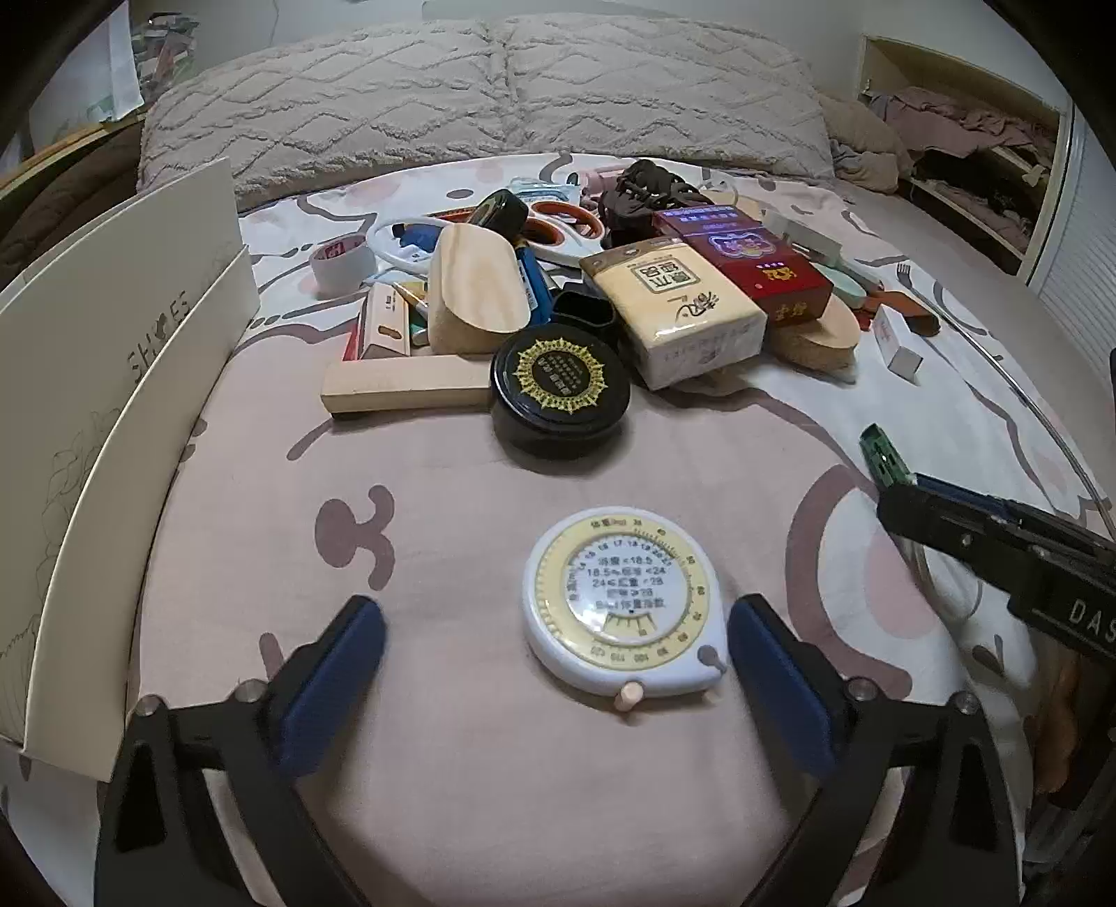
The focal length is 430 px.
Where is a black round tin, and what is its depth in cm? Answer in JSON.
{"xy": [559, 385], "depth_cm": 14.0}
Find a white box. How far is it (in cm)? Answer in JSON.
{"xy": [889, 326], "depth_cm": 19.9}
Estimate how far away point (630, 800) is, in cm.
8.1
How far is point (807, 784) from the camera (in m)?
0.08
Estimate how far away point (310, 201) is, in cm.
32.3
